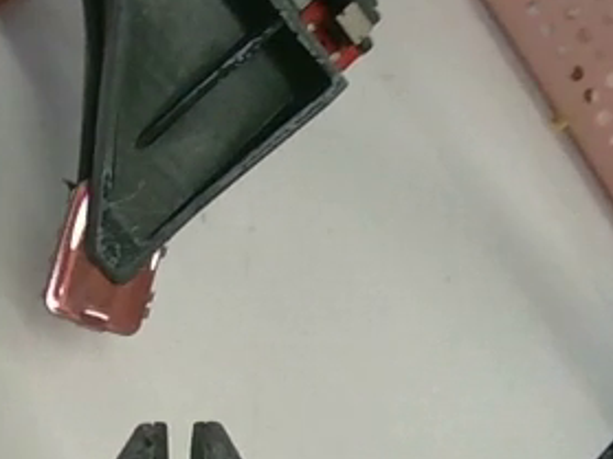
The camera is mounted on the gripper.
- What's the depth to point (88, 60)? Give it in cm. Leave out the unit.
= 24.9
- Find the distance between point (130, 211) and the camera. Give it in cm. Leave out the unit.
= 22.4
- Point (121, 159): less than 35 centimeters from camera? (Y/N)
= Y
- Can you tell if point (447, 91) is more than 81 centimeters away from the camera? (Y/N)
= N
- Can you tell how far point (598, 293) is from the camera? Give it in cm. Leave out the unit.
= 47.4
